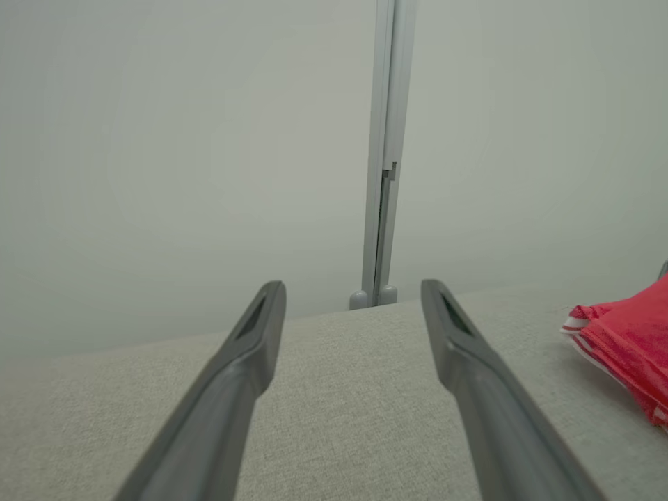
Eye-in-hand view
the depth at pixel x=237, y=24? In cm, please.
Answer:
Roughly 51.4 cm.
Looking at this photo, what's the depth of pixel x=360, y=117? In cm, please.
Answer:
Pixel x=360, y=117 sits about 60.7 cm away.
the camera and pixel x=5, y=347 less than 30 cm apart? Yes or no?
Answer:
no
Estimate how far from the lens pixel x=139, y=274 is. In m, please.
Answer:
It's about 0.594 m away.
